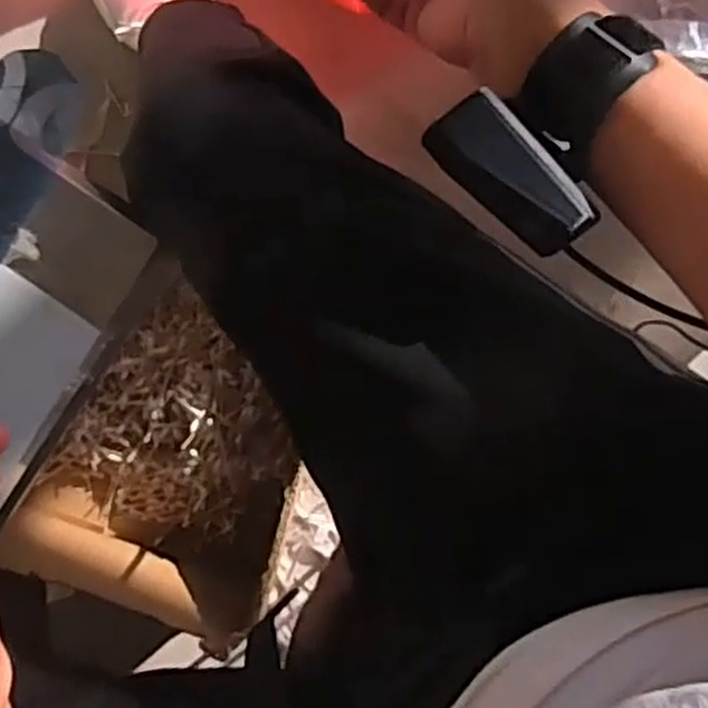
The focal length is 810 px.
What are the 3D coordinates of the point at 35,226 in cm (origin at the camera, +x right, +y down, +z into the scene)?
(-16.8, -6.9, 41.1)

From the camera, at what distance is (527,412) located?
1.207 ft

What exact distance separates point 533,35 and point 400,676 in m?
0.269

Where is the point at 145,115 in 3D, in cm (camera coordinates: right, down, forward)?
(-10.5, -12.1, 38.7)

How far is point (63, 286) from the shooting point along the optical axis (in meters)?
0.419

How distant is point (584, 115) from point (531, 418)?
0.133 meters

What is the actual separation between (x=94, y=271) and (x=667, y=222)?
27.5 centimetres

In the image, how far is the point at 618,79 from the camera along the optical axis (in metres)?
0.297

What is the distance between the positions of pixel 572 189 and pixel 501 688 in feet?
0.625

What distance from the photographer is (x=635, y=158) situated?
1.001 ft

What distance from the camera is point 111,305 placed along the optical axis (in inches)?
16.60

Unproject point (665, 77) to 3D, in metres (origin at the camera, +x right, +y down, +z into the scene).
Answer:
(0.117, -0.106, 0.300)

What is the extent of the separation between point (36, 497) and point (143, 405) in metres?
0.186

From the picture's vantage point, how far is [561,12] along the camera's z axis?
31.1 cm

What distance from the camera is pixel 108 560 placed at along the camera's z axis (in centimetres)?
82.9

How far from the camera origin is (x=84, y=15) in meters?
0.816

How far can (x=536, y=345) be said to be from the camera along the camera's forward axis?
367 millimetres
